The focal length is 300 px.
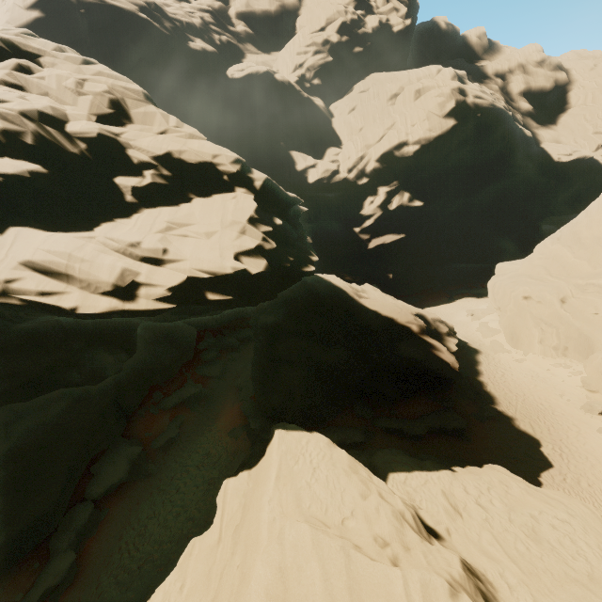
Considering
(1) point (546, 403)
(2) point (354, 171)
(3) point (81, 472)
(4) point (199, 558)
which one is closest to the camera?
(4) point (199, 558)

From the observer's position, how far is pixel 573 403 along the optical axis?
22859 millimetres

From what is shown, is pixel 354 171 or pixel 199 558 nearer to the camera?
pixel 199 558

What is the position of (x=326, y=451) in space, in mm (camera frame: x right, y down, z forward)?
(934, 5451, 10867)

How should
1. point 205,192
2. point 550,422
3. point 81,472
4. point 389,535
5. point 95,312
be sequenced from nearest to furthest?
point 389,535
point 95,312
point 205,192
point 81,472
point 550,422

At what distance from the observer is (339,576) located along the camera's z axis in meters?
6.55

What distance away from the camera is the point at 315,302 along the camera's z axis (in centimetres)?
2589

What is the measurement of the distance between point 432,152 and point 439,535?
57.2m

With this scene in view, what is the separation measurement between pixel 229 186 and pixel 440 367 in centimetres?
1914

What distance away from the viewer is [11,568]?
1302cm

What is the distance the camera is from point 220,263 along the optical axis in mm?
12234

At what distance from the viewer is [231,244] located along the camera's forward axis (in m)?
13.6

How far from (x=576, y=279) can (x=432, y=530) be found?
30.4 m

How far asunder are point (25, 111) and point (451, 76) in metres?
64.5

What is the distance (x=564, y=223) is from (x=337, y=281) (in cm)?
5927

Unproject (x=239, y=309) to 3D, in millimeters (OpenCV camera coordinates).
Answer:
(-9160, 1329, 44750)

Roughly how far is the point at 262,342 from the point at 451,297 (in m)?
45.5

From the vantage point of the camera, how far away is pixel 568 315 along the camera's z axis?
27.2 metres

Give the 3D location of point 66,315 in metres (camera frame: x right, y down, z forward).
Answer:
(-8.98, 0.56, 11.52)

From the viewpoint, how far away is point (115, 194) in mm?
14695

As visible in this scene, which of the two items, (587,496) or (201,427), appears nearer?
(587,496)

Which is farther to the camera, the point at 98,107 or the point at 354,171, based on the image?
the point at 354,171

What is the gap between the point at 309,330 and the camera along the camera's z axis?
82.4 ft
